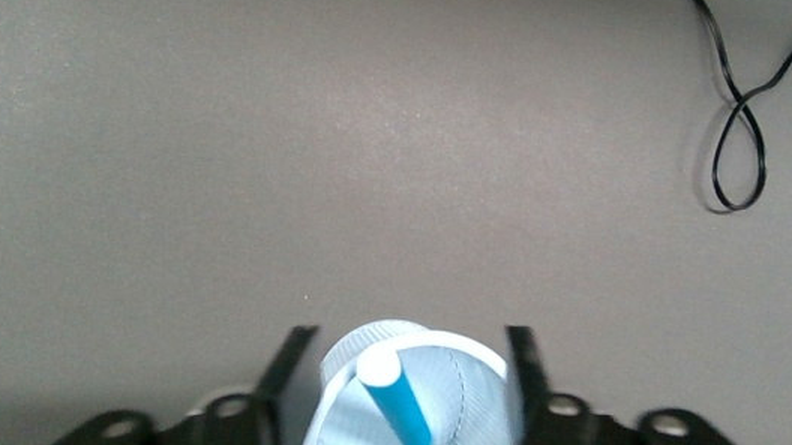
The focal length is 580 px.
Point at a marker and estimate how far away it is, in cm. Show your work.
Position in the image: (381, 373)
Edges: (378, 407), (412, 392)
Span in the image = sqrt((412 - 378)**2 + (407 - 392)**2) = 37 px
Physical span ~ 1.4 cm
Distance = focal length * physical span / span in the image = 580 * 1.4 / 37 = 21.9 cm
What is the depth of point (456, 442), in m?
0.282
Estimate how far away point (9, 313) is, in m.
0.268
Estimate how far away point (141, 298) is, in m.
0.282
